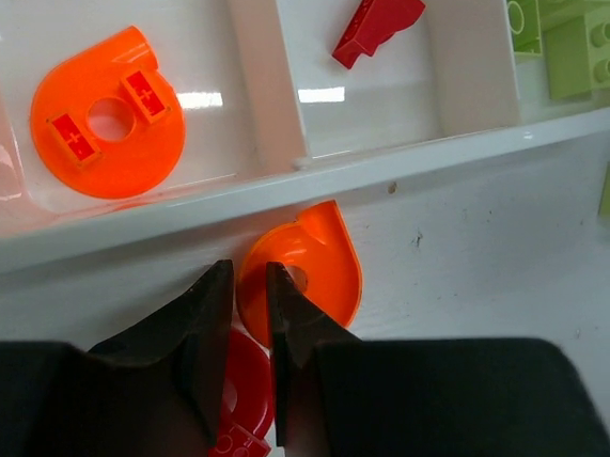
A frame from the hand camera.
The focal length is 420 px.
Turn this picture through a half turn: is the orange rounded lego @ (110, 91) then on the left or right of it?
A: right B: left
A
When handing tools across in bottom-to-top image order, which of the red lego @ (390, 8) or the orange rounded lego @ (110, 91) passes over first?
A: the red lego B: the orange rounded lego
B
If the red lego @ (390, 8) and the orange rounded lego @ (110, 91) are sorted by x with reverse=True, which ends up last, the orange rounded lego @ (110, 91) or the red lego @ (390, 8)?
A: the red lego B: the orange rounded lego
B
